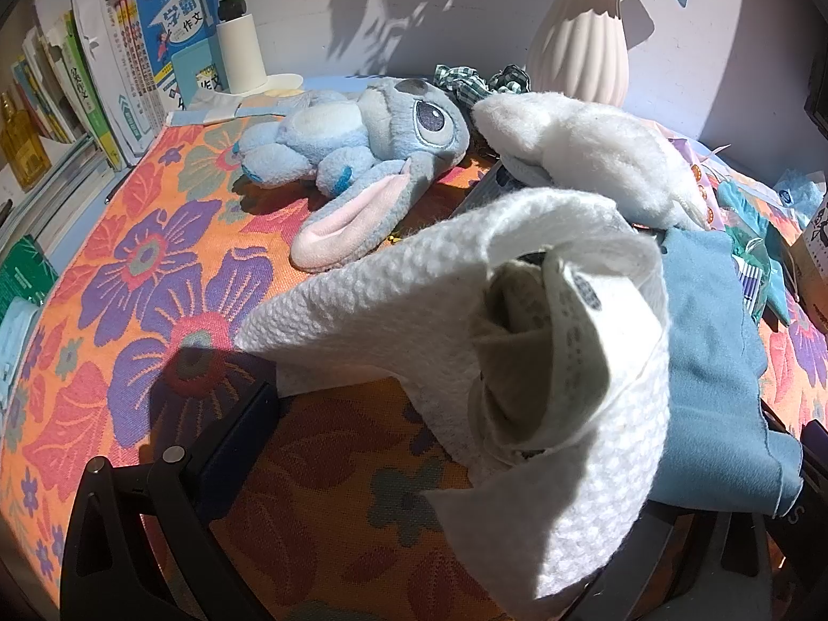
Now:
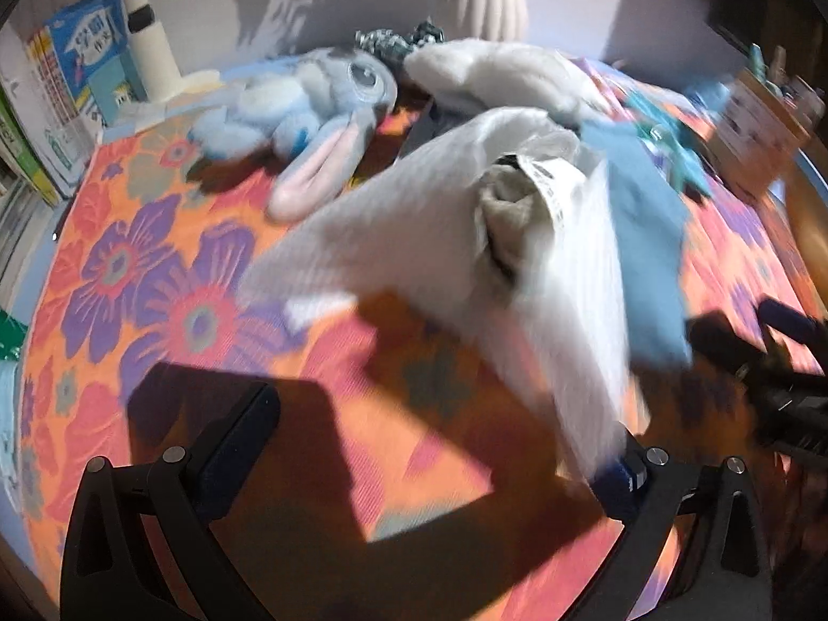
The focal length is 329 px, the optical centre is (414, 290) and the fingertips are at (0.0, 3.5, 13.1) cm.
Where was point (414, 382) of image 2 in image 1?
[381, 496]
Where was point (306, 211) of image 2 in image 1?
[330, 263]
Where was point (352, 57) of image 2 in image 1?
[422, 93]
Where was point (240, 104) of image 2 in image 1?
[292, 123]
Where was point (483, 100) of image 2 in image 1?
[552, 176]
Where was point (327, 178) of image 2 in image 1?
[361, 229]
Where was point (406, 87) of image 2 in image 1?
[478, 138]
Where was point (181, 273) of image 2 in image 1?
[196, 288]
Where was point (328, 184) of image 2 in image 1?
[361, 237]
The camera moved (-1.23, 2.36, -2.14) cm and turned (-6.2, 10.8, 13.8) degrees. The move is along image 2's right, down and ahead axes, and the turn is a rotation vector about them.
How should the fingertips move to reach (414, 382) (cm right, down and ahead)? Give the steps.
In image 1: (381, 496)
Lens distortion: too large to triangulate
Estimated depth ≈ 11.4 cm
Right of the camera = (x − centre x) × depth ÷ focal length = (414 − 414) × 11.4 ÷ 329 = 0.0 cm
Down from the camera = (y − centre y) × depth ÷ focal length = (382 − 290) × 11.4 ÷ 329 = 3.2 cm
Offset = (right, down, depth) − fingertips = (0.0, 3.2, 11.4) − (0.0, 3.5, 13.1) = (0.0, -0.3, -1.7) cm
Between the fingers? yes
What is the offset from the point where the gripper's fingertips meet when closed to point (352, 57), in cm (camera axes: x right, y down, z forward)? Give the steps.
In image 1: (422, 93)
Lens distortion: too large to triangulate
Estimated depth ≈ 15.4 cm
Right of the camera ≈ -3.6 cm
Down from the camera ≈ -13.6 cm
Offset = (right, down, depth) − fingertips = (-3.6, -13.6, 15.4) − (0.0, 3.5, 13.1) = (-3.6, -17.1, 2.3) cm
Between the fingers? no
